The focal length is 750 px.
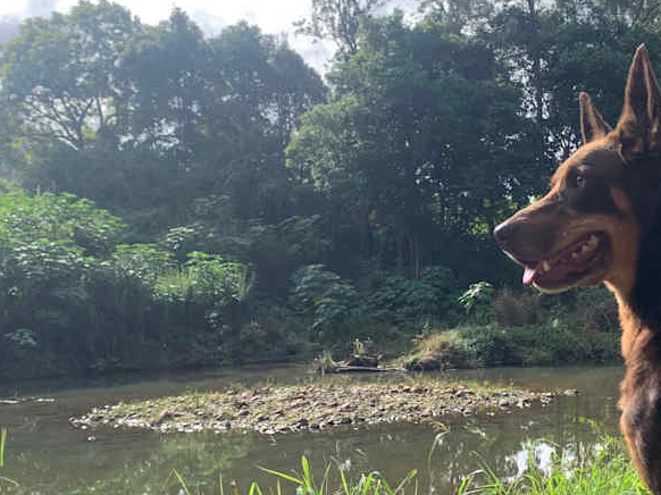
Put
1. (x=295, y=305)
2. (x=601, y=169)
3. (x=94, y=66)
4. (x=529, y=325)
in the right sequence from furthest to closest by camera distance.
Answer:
(x=94, y=66), (x=295, y=305), (x=529, y=325), (x=601, y=169)

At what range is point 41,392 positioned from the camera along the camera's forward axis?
17.0 meters

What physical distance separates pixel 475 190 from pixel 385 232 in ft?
17.8

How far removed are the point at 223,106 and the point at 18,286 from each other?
60.3 feet

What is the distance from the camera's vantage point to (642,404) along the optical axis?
158cm

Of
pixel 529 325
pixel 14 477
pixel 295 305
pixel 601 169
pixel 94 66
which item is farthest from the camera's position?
pixel 94 66

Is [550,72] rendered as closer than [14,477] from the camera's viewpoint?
No

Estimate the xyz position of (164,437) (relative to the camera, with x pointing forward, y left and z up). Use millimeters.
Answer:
(11152, 2325, -2758)

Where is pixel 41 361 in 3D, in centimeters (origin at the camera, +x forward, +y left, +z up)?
(1991, 696, -290)

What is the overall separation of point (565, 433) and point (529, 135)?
63.9 ft

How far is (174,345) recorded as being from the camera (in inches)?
874

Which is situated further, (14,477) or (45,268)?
(45,268)

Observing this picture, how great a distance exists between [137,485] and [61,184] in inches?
1125

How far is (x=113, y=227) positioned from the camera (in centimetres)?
2495

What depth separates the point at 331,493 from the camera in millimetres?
6655

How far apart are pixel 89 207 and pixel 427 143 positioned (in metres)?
11.5

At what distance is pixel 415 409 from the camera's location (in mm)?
12341

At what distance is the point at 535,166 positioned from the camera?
88.6 feet

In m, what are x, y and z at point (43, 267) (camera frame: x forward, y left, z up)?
(20.60, 7.06, -0.59)

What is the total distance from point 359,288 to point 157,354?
8504mm

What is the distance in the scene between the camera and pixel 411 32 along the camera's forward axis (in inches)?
1119

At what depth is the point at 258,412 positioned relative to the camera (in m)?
12.6

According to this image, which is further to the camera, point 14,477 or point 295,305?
point 295,305
